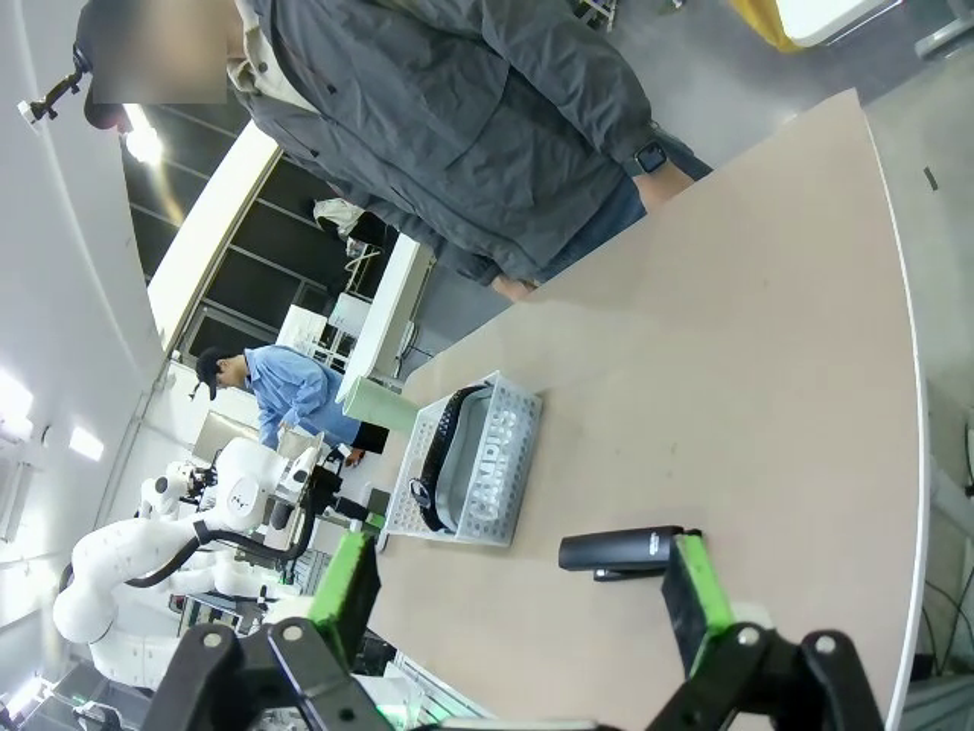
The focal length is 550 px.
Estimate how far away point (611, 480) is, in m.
0.517
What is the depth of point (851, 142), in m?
0.368
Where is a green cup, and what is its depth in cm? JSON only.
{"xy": [370, 402], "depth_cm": 106.1}
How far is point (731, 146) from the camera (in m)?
1.815
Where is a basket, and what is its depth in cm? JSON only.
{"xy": [498, 468], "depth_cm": 64.7}
